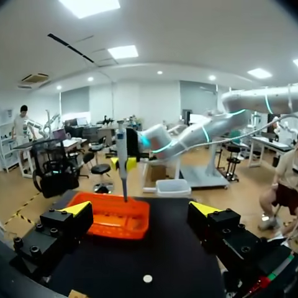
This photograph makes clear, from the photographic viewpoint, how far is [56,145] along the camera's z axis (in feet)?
4.427

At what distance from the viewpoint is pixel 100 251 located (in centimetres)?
29.7

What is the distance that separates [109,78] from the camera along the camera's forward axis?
13.289ft

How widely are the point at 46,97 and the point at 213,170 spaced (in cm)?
650.9

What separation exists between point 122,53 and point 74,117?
4.008 meters

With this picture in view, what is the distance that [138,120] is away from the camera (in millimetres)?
4065

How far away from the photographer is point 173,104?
4864mm

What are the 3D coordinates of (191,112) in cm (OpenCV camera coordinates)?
(170.5, -145.0, 493.9)

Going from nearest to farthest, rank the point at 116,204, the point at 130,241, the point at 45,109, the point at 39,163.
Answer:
the point at 130,241
the point at 116,204
the point at 39,163
the point at 45,109

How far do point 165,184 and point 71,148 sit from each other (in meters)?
1.506

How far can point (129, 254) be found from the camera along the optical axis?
0.993 ft

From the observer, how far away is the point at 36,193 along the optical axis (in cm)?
158.9

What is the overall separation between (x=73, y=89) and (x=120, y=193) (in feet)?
17.371

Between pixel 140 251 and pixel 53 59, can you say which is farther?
pixel 53 59

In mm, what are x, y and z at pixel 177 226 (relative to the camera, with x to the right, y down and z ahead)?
(111, 286, 424)

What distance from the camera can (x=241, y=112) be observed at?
44.1 centimetres

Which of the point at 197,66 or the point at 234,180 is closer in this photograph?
the point at 234,180
